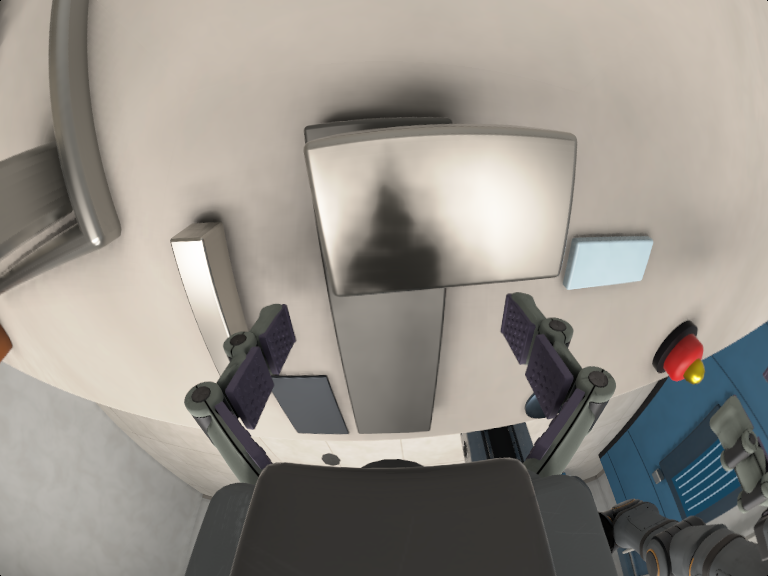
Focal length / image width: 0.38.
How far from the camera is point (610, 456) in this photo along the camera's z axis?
96.27 inches

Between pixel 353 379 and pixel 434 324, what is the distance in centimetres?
6.5

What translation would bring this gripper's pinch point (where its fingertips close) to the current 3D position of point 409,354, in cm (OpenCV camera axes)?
(0.9, 2.4, 2.6)

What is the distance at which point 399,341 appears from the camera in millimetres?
159

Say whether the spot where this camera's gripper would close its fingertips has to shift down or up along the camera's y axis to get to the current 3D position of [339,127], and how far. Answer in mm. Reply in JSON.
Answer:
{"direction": "up", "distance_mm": 77}

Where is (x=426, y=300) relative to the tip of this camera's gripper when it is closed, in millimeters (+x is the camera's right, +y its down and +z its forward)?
(15, -8, 5)

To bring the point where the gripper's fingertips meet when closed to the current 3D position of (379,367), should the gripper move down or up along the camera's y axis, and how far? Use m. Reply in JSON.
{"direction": "down", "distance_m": 0.034}

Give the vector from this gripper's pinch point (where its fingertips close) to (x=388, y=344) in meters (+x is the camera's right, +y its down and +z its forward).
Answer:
(-0.004, 0.017, 0.021)

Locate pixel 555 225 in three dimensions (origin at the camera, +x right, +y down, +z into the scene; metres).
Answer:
(0.043, -0.016, 0.063)

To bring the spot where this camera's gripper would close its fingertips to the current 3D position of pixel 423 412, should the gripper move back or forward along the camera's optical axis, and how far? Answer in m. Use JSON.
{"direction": "forward", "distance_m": 0.059}

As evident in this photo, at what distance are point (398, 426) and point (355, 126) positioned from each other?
0.673ft

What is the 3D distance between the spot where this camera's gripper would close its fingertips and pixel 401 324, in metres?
0.014

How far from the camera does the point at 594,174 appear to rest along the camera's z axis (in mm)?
125

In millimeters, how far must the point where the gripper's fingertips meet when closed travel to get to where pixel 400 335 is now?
21

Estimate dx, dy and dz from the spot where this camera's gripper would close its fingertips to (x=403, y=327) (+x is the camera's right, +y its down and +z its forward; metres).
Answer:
(0.004, 0.007, 0.014)

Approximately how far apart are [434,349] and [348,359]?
5.1 centimetres

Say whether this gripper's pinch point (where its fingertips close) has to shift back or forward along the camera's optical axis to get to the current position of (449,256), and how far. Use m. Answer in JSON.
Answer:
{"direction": "back", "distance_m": 0.071}

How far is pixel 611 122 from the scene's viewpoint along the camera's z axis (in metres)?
0.107

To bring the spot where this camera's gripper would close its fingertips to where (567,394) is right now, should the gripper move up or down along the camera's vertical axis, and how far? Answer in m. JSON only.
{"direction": "down", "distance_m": 0.025}

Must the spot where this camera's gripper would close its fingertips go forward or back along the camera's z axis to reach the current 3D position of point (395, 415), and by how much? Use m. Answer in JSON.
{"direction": "forward", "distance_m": 0.061}
